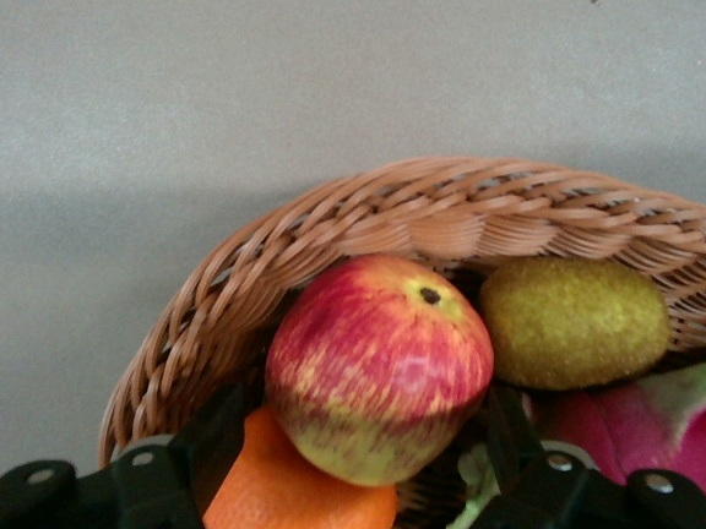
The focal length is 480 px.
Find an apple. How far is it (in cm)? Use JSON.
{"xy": [380, 369], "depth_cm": 13.1}
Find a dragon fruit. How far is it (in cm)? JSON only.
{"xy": [693, 421], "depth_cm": 14.0}
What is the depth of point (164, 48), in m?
0.19
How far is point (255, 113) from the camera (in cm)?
19.7
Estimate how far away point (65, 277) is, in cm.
20.6
